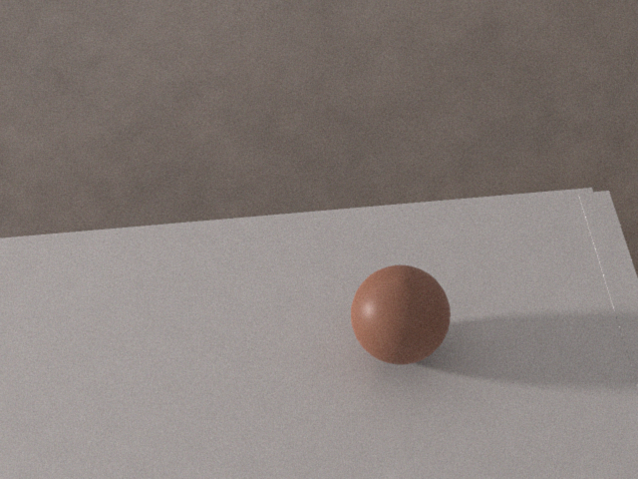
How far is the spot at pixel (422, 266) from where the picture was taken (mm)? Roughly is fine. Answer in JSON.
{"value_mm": 753}
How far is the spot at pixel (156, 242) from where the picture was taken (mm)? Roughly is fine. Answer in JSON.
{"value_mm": 766}
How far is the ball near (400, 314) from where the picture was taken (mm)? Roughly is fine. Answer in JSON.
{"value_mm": 683}
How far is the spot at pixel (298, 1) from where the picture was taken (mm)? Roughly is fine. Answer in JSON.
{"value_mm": 1205}
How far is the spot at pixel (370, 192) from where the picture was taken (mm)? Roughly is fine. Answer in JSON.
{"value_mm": 1374}
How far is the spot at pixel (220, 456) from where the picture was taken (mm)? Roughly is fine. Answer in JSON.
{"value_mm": 680}
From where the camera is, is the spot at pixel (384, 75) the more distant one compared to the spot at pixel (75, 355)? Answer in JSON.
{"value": true}
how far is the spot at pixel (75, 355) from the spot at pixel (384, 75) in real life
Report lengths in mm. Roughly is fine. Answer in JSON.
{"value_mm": 616}
